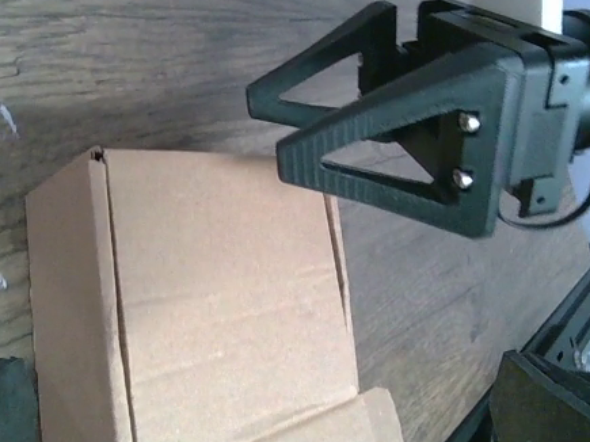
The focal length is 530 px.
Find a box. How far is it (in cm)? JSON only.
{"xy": [193, 316], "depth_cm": 17.5}
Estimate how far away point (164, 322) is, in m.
0.168
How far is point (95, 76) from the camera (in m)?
0.237
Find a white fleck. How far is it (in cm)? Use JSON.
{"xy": [3, 110], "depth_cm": 20.8}
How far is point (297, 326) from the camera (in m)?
0.205
